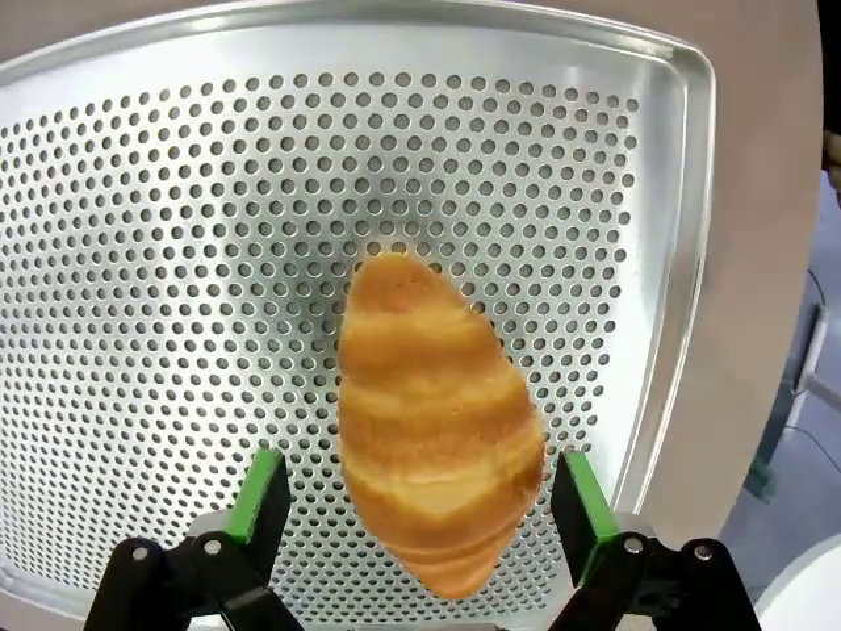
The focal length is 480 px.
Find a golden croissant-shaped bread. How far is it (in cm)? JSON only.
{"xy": [442, 434], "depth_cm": 13.1}
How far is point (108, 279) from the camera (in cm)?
15.2
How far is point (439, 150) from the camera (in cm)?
14.8
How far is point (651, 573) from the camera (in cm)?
8.1
